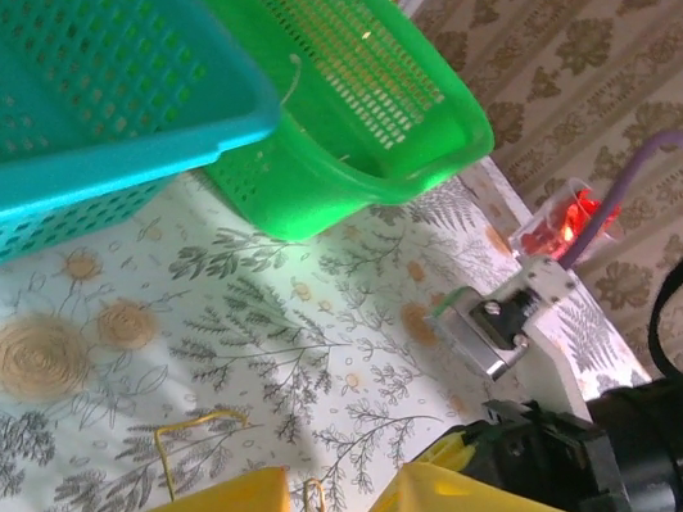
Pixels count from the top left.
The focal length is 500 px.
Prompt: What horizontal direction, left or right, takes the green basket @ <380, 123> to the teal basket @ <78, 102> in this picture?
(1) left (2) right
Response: 1

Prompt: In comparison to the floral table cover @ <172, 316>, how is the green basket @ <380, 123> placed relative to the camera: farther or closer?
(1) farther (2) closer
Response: 1

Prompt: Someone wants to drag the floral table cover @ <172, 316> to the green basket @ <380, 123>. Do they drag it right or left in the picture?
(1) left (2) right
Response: 2

